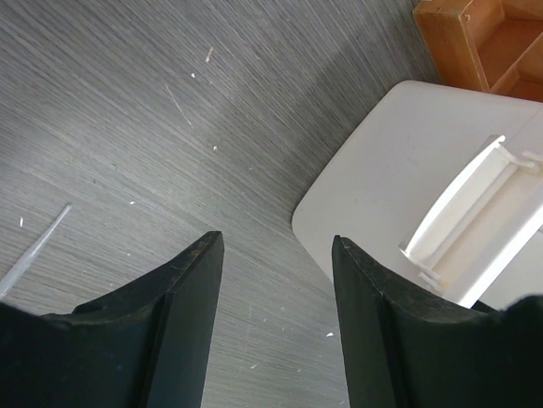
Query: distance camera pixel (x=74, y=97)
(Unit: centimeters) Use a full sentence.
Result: The range from the camera to pixel (x=74, y=97) is 22.4 cm.
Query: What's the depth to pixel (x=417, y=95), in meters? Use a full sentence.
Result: The camera sees pixel (x=417, y=95) at a depth of 0.300 m.
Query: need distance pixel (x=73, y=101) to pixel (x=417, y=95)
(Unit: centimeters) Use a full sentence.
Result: distance from pixel (x=73, y=101) to pixel (x=417, y=95) is roughly 25.6 cm
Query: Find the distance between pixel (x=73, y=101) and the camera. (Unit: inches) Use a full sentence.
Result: Relative to the camera, pixel (x=73, y=101) sits at a depth of 8.8 in.
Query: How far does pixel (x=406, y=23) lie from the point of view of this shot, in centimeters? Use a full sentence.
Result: The range from the camera to pixel (x=406, y=23) is 30.4 cm.
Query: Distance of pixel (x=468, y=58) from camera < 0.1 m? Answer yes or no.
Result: no
